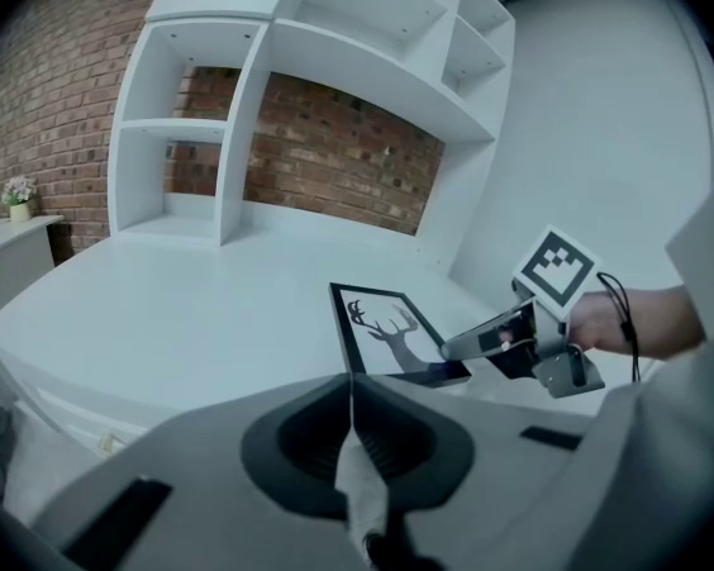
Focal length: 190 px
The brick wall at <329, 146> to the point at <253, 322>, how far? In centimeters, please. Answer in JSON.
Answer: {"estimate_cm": 66.8}
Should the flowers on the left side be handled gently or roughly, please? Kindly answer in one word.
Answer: Gently
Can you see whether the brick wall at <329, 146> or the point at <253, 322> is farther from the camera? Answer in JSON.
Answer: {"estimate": "brick wall at <329, 146>"}
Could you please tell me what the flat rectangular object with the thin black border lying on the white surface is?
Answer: A framed deer picture
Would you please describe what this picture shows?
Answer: A person's hand holds a gripper with a square black-and-white marker beside a framed deer silhouette on a white desk, with white shelving and a brick wall behind it.
